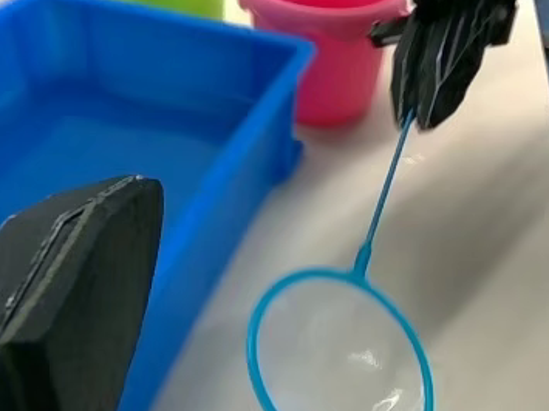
Could you estimate how far the spot at (16,116) is from the camera? Tell me briefly.
The camera depth at the spot at (16,116) is 15.7 in.
Does the spot at (286,84) lie farther from the camera than the spot at (119,332)?
Yes.
camera to the spot at (542,226) longer than camera to the spot at (286,79)?
Yes.
Tell me how far into the scene the spot at (529,243) sits, measured from the camera. Use a full sentence.
In camera coordinates, the spot at (529,243) has a depth of 13.2 in.
What's the distance to the spot at (62,213) from the camera position? Use a full sentence.
Relative to the camera, the spot at (62,213) sits at a depth of 2.9 in.
Kindly provide the distance between the spot at (286,79) and the spot at (119,332). Use a full sentence.
Measured in 3D, the distance from the spot at (286,79) to the spot at (119,332) is 8.7 in.
